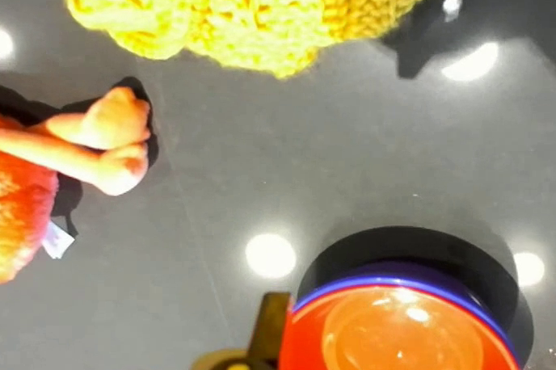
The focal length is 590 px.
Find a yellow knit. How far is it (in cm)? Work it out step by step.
Position in the image: (251, 14)
Opposite edges: (77, 20), (398, 20)
Apparent span = 398 − 77 = 321 px
Physical span ≈ 14.0 cm
Distance from the camera = focal length × physical span ÷ apparent span = 590 × 14.0 ÷ 321 = 25.7 cm
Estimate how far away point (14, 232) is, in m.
0.311
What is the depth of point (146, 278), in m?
0.390
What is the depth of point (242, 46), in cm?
26.4
